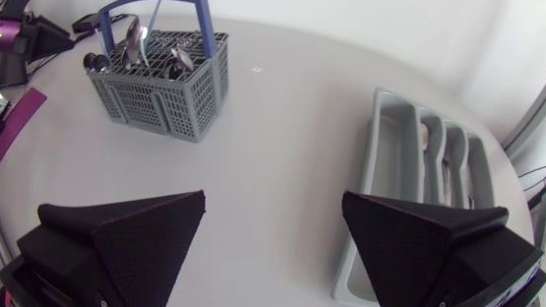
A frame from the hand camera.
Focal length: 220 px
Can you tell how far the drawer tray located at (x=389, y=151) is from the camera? Somewhere near 35.7 centimetres.
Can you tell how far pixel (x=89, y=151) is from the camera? Somewhere near 30.8 centimetres.
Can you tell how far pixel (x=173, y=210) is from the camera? Somewhere near 8.3 centimetres.
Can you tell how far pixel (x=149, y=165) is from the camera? Somewhere near 30.7 centimetres.
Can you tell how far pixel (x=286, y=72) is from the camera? Somewhere near 47.1 centimetres.
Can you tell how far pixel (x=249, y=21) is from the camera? Somewhere near 65.0 centimetres.
